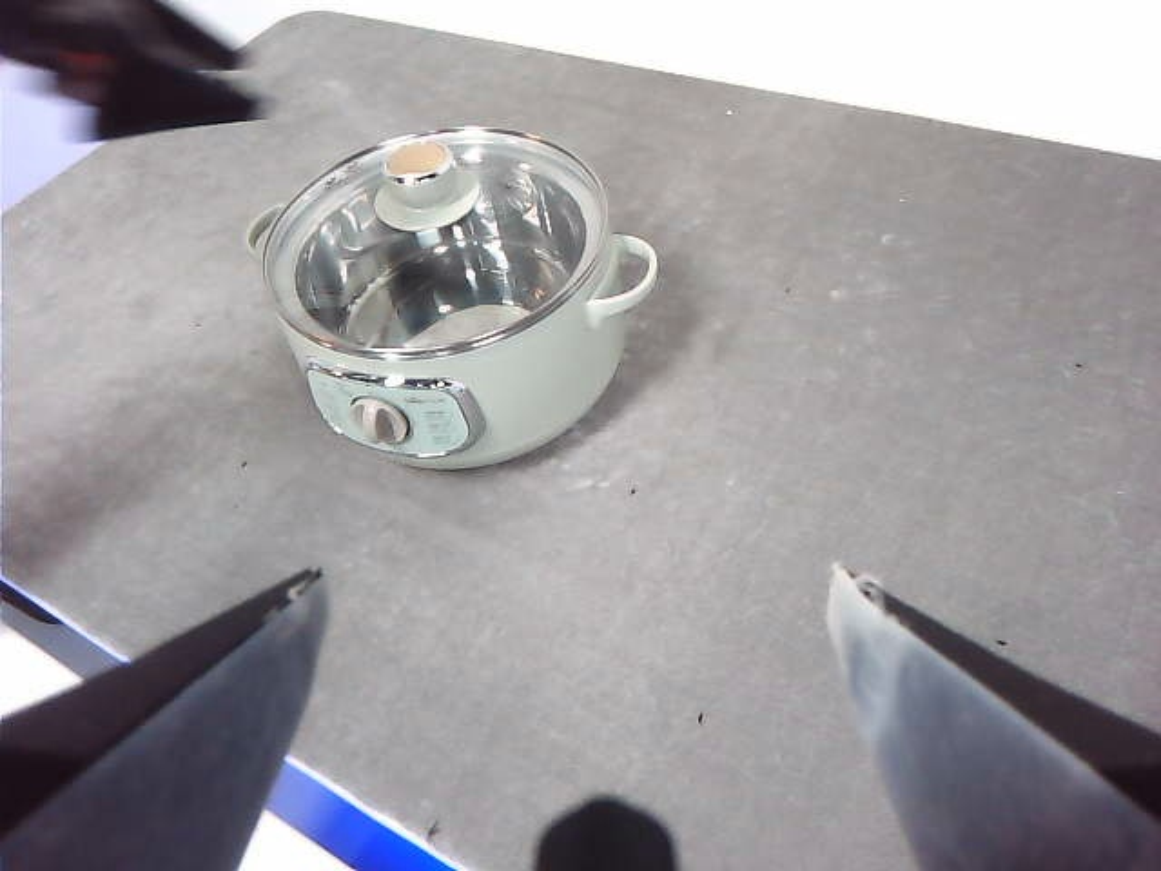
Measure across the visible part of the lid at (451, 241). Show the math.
True span: about 23.2 cm
Opposite edges: (266, 269), (605, 218)
Span in pixels = sqrt((605 - 266)^2 + (269 - 218)^2) = 343 px
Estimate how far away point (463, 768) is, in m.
0.470
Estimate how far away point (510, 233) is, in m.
0.622
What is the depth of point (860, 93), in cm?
82.4
